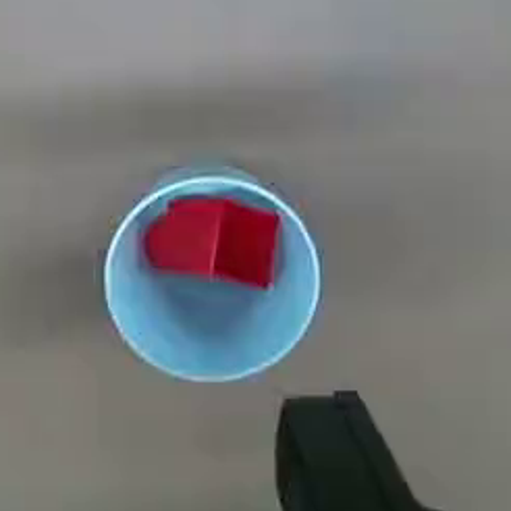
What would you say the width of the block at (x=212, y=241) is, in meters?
0.031 meters
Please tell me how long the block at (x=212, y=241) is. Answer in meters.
0.057 meters
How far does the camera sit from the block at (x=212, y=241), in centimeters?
31.0 centimeters
